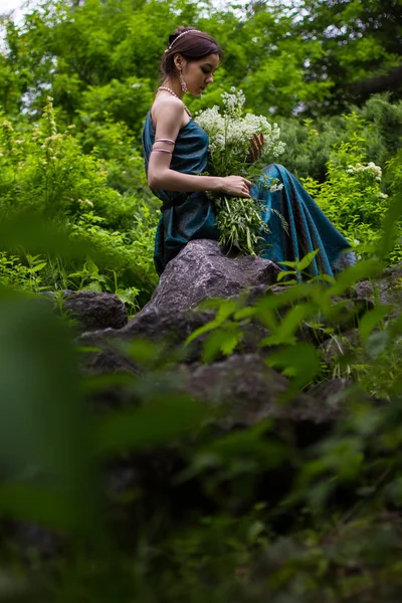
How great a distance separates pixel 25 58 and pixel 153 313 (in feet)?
35.4

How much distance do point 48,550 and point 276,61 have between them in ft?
35.6

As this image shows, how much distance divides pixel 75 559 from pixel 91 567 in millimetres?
36

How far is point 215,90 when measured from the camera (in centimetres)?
1009

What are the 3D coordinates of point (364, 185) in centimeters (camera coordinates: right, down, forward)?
(142, -101, 679)

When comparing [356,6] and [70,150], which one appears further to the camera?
[356,6]

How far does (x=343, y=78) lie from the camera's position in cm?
1332

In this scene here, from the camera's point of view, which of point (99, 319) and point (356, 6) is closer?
point (99, 319)

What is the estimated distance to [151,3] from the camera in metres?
11.9

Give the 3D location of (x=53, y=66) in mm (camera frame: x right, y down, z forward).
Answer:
(-2321, -3699, 12305)

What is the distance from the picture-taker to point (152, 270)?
5.73 meters

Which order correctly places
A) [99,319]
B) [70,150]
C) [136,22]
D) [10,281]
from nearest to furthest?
[99,319]
[10,281]
[70,150]
[136,22]

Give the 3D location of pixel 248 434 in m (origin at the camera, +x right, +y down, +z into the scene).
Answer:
(0.06, 0.18, 1.03)

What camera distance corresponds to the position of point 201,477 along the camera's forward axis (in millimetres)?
1294

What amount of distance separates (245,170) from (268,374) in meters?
3.17

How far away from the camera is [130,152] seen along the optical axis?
9.45m

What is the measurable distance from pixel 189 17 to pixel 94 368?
11.1m

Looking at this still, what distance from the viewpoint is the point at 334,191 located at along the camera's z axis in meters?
6.83

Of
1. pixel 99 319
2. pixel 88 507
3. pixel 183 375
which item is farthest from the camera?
pixel 99 319

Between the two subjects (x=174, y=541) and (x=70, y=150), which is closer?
(x=174, y=541)

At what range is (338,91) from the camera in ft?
43.2

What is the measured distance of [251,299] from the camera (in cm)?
250

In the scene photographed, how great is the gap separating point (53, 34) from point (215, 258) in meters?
9.50
